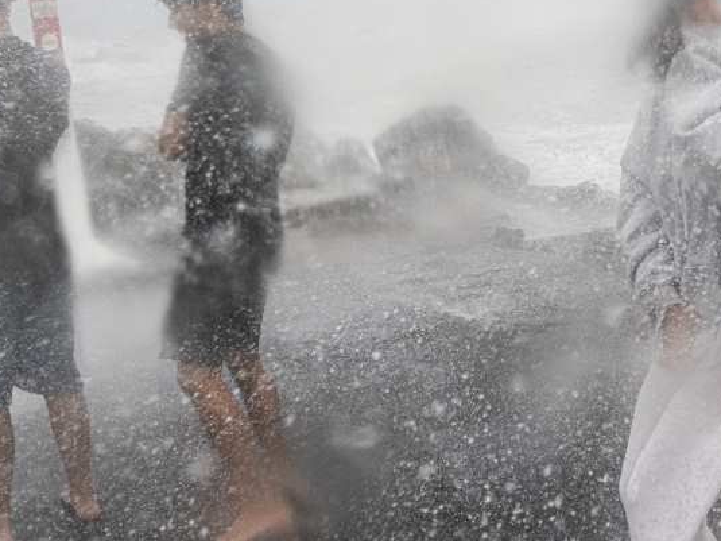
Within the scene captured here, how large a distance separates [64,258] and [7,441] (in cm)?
56

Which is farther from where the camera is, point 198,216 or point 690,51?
point 198,216

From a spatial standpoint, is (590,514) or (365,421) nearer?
(590,514)

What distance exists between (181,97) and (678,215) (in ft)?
4.63

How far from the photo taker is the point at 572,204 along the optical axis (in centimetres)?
594

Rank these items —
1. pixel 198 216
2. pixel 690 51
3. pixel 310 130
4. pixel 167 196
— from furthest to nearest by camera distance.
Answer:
pixel 310 130 > pixel 167 196 > pixel 198 216 > pixel 690 51

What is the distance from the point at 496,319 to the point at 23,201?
218 cm

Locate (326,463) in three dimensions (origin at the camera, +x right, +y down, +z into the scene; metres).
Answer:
(-0.10, 0.66, 3.28)

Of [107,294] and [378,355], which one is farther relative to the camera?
[107,294]

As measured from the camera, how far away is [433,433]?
3369mm

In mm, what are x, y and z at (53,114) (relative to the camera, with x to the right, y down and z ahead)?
(-842, -440, 2813)

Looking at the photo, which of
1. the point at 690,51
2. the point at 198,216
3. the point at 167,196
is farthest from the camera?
the point at 167,196

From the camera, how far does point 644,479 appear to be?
6.32 feet

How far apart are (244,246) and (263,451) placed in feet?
2.08

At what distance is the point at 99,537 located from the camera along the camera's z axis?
3024 millimetres

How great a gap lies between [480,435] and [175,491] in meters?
1.03

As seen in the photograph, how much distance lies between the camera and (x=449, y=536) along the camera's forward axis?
275 cm

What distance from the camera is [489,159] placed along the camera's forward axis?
623 centimetres

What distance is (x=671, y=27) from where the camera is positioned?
1.90 metres

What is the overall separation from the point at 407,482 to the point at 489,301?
161cm

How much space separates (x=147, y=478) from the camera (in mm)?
3345

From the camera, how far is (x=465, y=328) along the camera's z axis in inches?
167

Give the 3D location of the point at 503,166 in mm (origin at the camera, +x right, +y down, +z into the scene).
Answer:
(967, -697, 6235)
